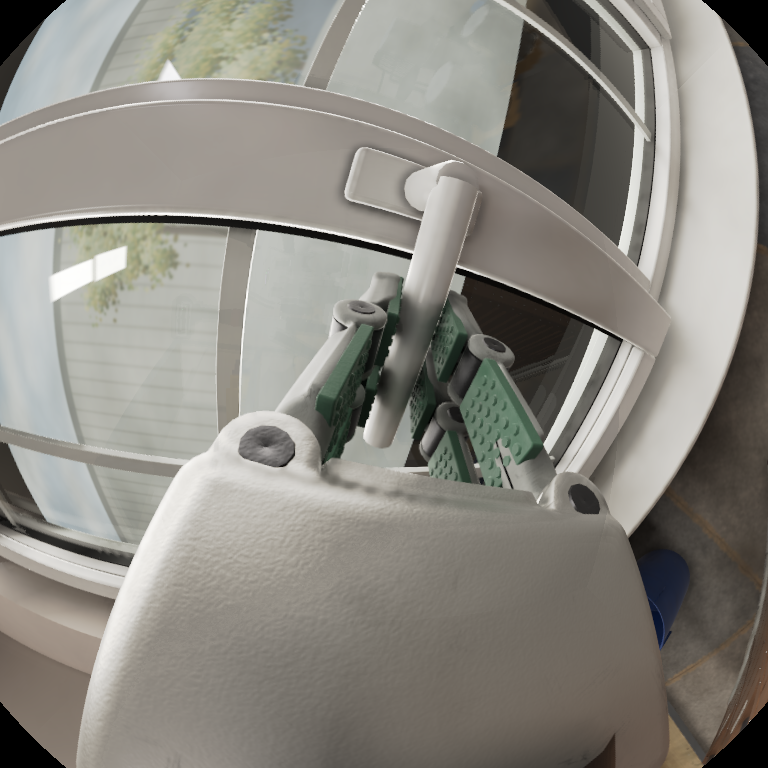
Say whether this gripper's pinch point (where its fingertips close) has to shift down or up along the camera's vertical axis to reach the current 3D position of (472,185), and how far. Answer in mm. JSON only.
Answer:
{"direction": "up", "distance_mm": 57}

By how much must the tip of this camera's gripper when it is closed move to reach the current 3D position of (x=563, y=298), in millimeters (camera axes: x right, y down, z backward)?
(125, -48, -63)

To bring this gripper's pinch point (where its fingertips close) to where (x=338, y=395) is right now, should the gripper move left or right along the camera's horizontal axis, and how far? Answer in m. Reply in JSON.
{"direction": "left", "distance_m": 0.018}

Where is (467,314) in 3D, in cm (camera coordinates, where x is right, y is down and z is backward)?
(3.1, -2.6, -10.7)

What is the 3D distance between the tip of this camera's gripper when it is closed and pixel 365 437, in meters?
0.048

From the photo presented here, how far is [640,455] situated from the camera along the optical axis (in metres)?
0.330

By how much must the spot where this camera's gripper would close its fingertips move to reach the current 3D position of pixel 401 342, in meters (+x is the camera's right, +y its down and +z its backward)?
(-0.003, -0.001, 0.011)

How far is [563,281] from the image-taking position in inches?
7.23

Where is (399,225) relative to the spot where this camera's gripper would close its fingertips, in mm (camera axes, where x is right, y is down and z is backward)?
(-2, -65, -10)

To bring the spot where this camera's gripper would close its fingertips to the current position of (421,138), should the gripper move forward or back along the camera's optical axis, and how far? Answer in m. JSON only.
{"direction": "forward", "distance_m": 0.024}

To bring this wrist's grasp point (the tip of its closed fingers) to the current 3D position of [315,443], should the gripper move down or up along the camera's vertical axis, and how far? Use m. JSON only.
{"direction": "down", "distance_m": 0.024}

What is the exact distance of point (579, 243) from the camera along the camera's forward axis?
172 millimetres

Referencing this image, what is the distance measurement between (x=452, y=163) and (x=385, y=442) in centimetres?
12.4

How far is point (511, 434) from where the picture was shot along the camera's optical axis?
6.4 centimetres

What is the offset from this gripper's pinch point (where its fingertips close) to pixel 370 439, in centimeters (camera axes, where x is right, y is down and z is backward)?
(-1.6, 4.2, -1.3)

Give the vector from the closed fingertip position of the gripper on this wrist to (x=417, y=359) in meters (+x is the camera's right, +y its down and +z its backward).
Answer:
(0.004, 0.006, 0.008)

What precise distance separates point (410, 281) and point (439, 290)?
12 millimetres

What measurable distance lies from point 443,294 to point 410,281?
13mm

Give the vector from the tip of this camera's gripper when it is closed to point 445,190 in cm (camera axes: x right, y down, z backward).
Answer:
(1.3, -5.4, 3.7)

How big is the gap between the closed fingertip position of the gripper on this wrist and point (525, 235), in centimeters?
11.5
